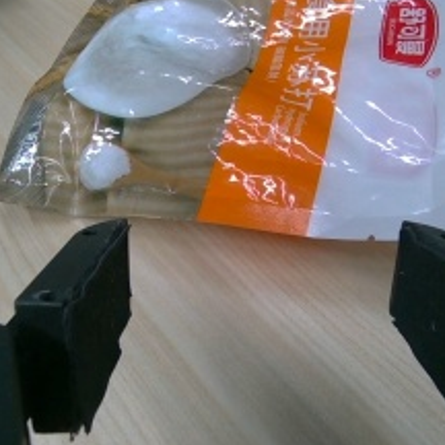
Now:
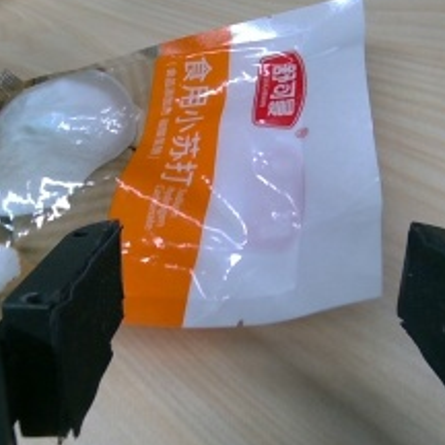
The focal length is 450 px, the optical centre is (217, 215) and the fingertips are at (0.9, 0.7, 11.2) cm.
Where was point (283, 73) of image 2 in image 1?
[411, 15]
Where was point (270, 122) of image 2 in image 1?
[399, 60]
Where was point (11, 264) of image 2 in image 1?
[119, 163]
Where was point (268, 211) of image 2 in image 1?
[397, 141]
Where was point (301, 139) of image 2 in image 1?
[433, 78]
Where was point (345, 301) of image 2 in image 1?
out of view
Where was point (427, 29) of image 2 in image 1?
out of view
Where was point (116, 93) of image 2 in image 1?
[231, 17]
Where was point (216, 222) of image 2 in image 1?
[339, 146]
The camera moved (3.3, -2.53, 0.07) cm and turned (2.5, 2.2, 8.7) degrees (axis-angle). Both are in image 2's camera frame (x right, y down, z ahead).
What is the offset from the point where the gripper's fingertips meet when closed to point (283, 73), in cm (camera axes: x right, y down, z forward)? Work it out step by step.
In image 1: (411, 15)
Lens distortion: small
With the camera's turn undone = (411, 15) rotated by (-2.5, -2.2, -8.7) degrees = (358, 16)
Shift in x = 358 - 283 = 75 px
Pixels from centre = 358 - 217 = 141 px
Depth = (focal length · move right - pixels from centre · move ahead) / shift = (450 · 3.3 - 141 · 0.07) / 75 = (1485 - 9.87) / 75 = 1475.13 / 75 = 19.7 cm
Right of the camera = (x - centre x) · depth / focal length = (283 - 217) · 19.7 / 450 = 2.9 cm
Down from the camera = (y - centre y) · depth / focal length = (73 - 215) · 19.7 / 450 = -6.2 cm
Offset = (right, down, depth) - fingertips = (2.9, -6.2, 19.7) - (0.9, 0.7, 11.2) = (2.0, -6.9, 8.5) cm
Between the fingers? no
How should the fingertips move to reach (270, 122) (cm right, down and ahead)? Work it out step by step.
In image 1: (399, 60)
Lens distortion: small
With the camera's turn undone = (399, 60) rotated by (-2.5, -2.2, -8.7) degrees = (354, 60)
Shift in x = 354 - 270 = 84 px
Pixels from centre = 354 - 217 = 137 px
Depth = (focal length · move right - pixels from centre · move ahead) / shift = (450 · 3.3 - 137 · 0.07) / 84 = (1485 - 9.59) / 84 = 1475.41 / 84 = 17.6 cm
Right of the camera = (x - centre x) · depth / focal length = (270 - 217) · 17.6 / 450 = 2.1 cm
Down from the camera = (y - centre y) · depth / focal length = (122 - 215) · 17.6 / 450 = -3.6 cm
Offset = (right, down, depth) - fingertips = (2.1, -3.6, 17.6) - (0.9, 0.7, 11.2) = (1.2, -4.3, 6.4) cm
Between the fingers? no
